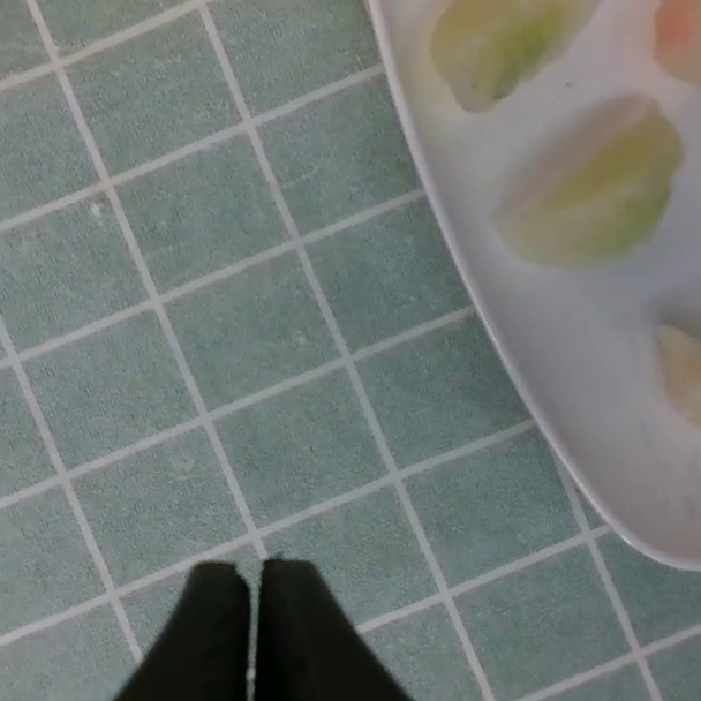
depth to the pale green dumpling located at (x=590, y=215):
0.29 m
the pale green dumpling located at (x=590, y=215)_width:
0.03 m
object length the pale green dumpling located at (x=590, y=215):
0.06 m
